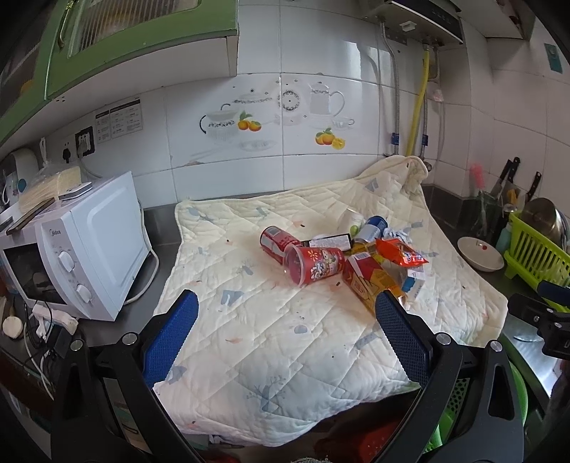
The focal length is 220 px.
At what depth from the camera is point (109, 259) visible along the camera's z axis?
34.6 cm

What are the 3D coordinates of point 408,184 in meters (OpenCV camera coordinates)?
(0.374, -0.140, 0.596)

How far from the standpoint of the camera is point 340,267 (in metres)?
0.46

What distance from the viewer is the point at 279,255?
49.5cm

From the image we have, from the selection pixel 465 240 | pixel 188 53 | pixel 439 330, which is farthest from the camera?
pixel 465 240

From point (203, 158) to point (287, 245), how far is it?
35.0 cm

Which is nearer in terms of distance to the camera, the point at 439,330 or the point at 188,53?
the point at 188,53

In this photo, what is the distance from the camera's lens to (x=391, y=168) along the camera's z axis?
0.59 meters

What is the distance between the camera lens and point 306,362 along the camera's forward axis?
0.961 feet

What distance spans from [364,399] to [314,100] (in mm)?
722

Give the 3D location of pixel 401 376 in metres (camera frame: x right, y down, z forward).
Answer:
(0.189, 0.242, 0.267)

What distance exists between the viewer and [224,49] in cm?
27.3

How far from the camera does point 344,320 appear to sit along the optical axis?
0.36 metres

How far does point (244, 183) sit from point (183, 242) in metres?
0.26

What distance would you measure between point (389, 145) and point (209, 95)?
0.60m

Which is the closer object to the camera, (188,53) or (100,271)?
(188,53)

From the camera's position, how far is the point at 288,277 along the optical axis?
47.6 centimetres
